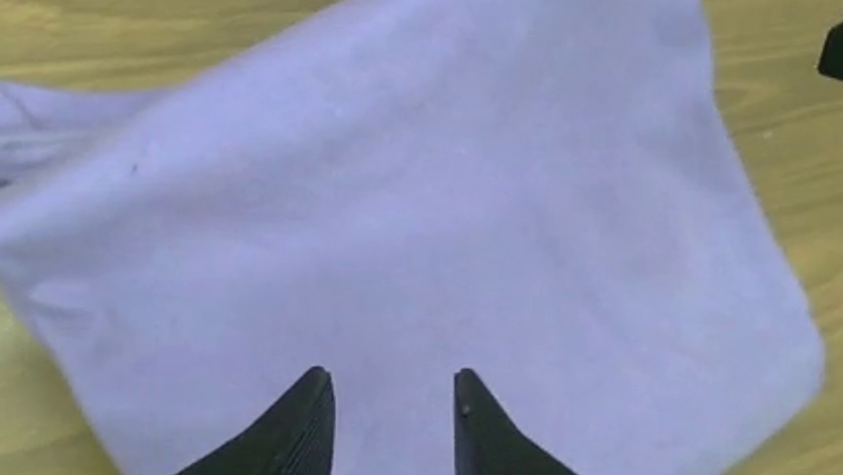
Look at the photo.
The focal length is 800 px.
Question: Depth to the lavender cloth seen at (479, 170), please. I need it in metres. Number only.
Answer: 0.268

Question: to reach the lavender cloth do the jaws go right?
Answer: Yes.

